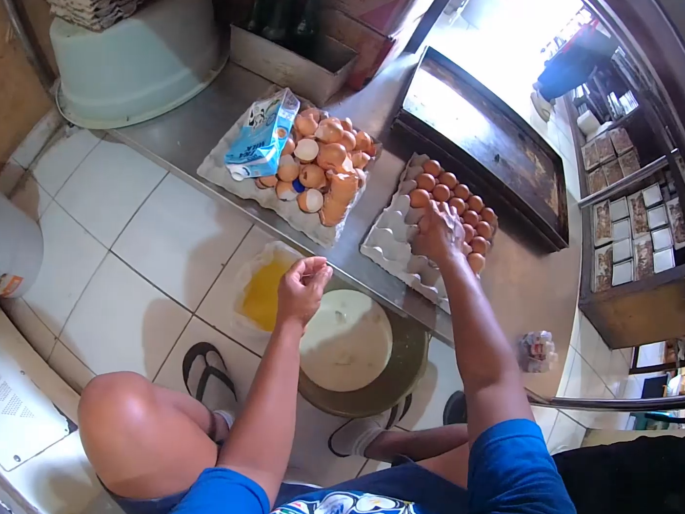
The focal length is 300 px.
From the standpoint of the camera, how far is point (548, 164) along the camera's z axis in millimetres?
968

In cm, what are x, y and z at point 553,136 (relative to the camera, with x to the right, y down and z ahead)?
(153.6, -83.4, 161.4)

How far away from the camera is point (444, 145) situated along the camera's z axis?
2.367 ft

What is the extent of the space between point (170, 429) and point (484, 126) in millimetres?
1100

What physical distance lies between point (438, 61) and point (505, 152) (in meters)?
0.403

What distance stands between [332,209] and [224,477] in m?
0.459

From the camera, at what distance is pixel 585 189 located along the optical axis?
60.63 inches

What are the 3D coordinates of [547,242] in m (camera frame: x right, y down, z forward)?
(0.668, -0.045, 0.803)

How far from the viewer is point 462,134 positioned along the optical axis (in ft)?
2.638

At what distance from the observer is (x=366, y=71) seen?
0.649 metres

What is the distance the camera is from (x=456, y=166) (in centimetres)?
74.2

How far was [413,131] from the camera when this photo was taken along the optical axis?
0.708 m

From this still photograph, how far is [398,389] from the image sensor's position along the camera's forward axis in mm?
646

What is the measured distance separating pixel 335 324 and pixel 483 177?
57.4 centimetres

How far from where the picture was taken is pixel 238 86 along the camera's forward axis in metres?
0.700

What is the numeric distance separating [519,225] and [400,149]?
16.79 inches

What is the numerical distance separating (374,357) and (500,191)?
0.579m

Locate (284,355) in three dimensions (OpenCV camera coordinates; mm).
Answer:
(-81, 143, 411)
